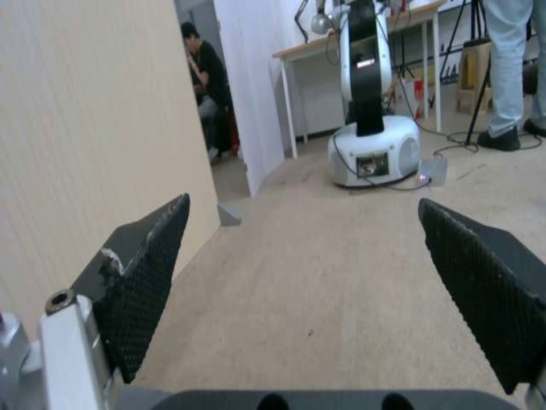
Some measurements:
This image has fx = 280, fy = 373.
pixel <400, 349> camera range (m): 0.7
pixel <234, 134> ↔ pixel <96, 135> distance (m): 2.2
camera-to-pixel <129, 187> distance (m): 1.1
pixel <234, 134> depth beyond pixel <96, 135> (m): 2.2
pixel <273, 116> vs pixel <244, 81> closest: pixel <244, 81>
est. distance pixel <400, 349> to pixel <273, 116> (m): 1.9
